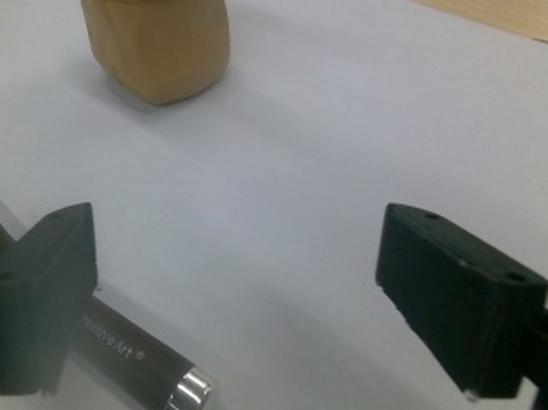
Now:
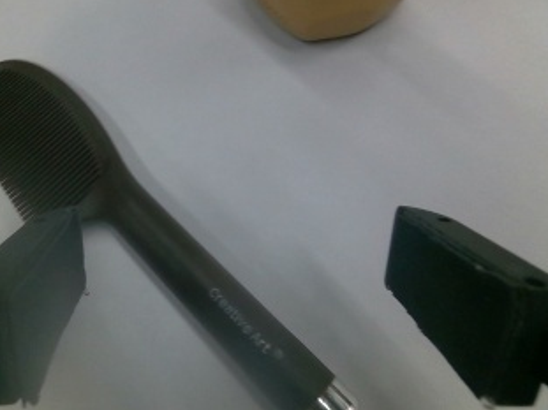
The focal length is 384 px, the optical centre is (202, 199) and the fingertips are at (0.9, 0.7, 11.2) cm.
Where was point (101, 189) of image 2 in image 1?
out of view
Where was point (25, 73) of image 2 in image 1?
out of view
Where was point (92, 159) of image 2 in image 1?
out of view
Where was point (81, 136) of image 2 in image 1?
out of view
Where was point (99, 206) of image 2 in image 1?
out of view
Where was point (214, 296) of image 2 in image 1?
[86, 323]
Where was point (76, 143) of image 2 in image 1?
out of view
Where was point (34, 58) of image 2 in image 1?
out of view
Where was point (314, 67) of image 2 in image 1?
[171, 124]
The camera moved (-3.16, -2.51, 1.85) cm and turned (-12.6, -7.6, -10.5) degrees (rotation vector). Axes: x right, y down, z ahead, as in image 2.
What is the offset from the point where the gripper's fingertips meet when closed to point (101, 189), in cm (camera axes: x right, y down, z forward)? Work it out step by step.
In image 1: out of view, so can't triangulate
Depth ≈ 15.3 cm
Right of the camera = (x - centre x) · depth / focal length = (101 - 202) · 15.3 / 384 = -4.0 cm
Down from the camera = (y - centre y) · depth / focal length = (189 - 199) · 15.3 / 384 = -0.4 cm
Offset = (right, down, depth) - fingertips = (-4.0, -0.4, 15.3) - (0.9, 0.7, 11.2) = (-4.9, -1.1, 4.1) cm
Between the fingers? no
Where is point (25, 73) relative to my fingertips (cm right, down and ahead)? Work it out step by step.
In image 1: out of view, so can't triangulate
Depth ≈ 19.0 cm
Right of the camera = (x - centre x) · depth / focal length = (25 - 202) · 19.0 / 384 = -8.8 cm
Down from the camera = (y - centre y) · depth / focal length = (73 - 199) · 19.0 / 384 = -6.2 cm
Offset = (right, down, depth) - fingertips = (-8.8, -6.2, 19.0) - (0.9, 0.7, 11.2) = (-9.7, -6.9, 7.8) cm
Between the fingers? no
